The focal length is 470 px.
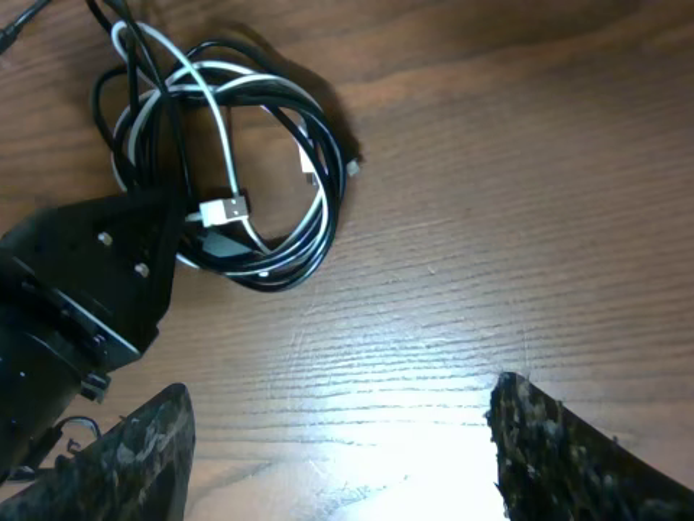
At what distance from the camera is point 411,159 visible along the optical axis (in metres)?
0.24

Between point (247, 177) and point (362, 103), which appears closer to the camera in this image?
point (362, 103)

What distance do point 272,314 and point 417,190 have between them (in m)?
0.11

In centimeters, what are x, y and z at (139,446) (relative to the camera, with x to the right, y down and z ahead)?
(-3.2, 2.8, 7.0)

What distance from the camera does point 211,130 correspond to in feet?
0.85

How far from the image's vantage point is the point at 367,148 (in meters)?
0.24

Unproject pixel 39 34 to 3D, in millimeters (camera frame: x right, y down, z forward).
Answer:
(-187, -138, 276)

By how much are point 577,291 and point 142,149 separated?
238 mm

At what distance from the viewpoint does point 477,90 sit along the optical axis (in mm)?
225

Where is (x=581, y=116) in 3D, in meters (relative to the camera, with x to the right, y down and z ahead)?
(0.107, -0.066, 0.217)

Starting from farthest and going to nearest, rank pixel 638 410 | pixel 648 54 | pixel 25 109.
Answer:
pixel 25 109
pixel 638 410
pixel 648 54

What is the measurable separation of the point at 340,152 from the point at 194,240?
0.10m

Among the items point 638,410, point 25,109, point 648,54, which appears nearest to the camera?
point 648,54

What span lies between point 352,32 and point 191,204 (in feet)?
0.41

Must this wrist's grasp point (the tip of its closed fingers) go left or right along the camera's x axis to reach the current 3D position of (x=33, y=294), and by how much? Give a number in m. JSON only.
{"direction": "left", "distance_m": 0.119}

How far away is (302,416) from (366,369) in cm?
5.0

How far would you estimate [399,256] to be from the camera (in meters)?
0.25

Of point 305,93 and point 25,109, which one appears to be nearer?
point 305,93

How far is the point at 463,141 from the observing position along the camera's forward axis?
0.23 meters

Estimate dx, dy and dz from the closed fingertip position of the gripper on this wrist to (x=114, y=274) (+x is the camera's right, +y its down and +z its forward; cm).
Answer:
(-9.6, -2.9, 10.1)

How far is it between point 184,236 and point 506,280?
17.4cm

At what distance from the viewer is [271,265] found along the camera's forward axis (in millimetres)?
253

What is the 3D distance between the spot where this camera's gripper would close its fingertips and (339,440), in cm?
18.9

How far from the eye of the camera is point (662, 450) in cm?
23.1

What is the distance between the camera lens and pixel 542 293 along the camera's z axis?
0.763 ft

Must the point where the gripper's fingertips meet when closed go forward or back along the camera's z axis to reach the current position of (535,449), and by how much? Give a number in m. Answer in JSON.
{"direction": "back", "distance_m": 0.021}

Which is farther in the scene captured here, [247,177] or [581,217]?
[247,177]
